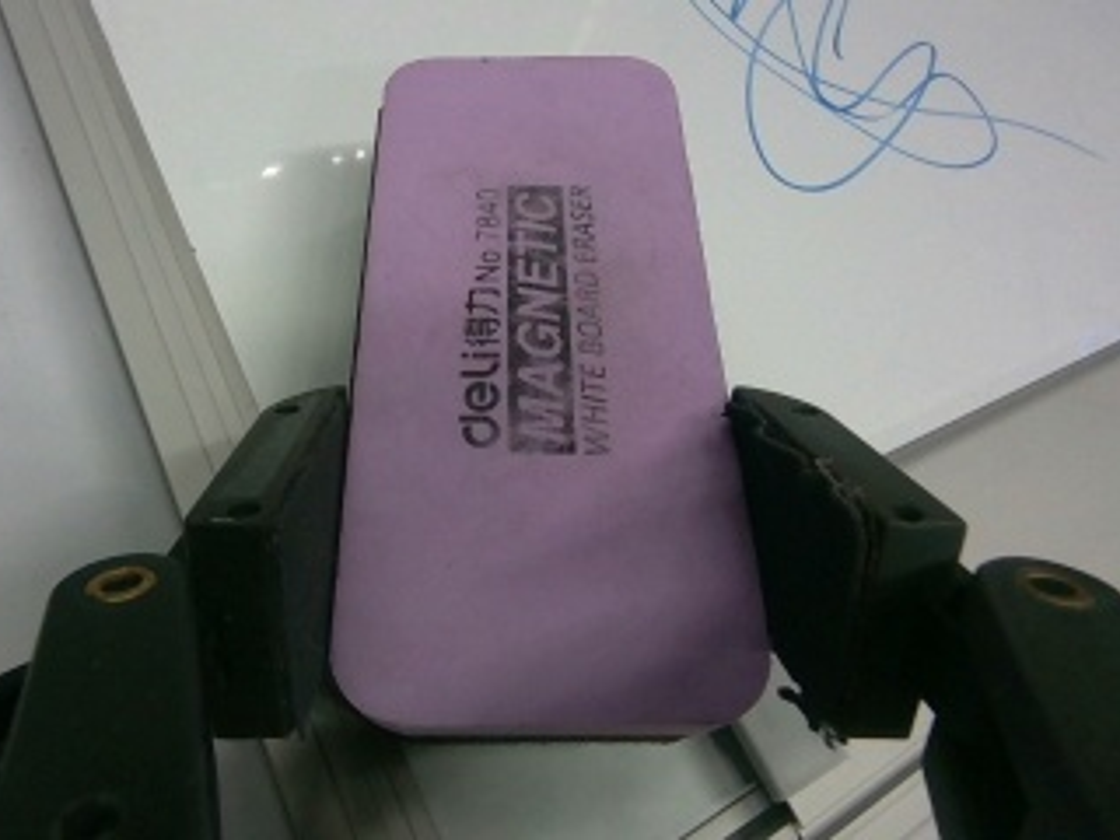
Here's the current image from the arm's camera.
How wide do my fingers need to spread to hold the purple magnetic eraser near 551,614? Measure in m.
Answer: 0.044 m
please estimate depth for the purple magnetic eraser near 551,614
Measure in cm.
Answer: 8.1 cm
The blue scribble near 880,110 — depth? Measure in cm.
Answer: 21.8 cm
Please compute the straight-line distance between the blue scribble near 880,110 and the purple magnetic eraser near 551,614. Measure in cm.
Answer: 20.8 cm
